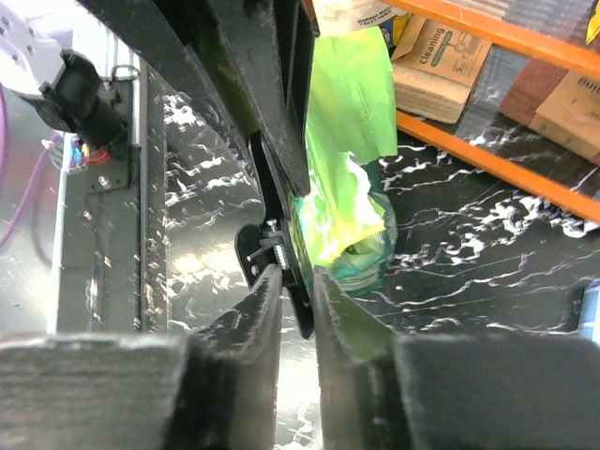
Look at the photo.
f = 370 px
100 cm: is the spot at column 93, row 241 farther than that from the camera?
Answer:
no
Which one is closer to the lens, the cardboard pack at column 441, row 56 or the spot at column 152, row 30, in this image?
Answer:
spot at column 152, row 30
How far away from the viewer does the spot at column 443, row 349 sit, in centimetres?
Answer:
3.4
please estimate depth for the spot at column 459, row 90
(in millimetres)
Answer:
415
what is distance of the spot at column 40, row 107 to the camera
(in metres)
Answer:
0.442
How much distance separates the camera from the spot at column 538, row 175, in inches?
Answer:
16.4
